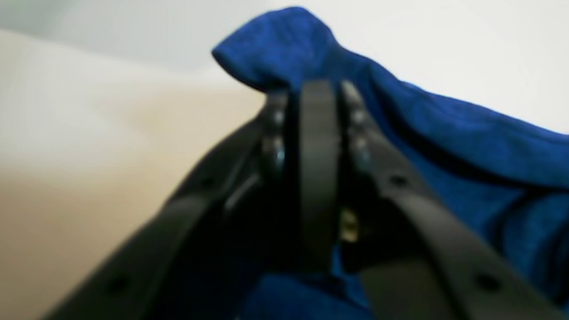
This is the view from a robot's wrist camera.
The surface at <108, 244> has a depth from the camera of 22.2 centimetres.
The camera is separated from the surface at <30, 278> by 22.8 centimetres.
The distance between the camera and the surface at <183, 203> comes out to 8.3 centimetres.
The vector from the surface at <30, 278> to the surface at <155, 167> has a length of 8.1 centimetres.
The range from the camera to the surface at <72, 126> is 23.8 centimetres.
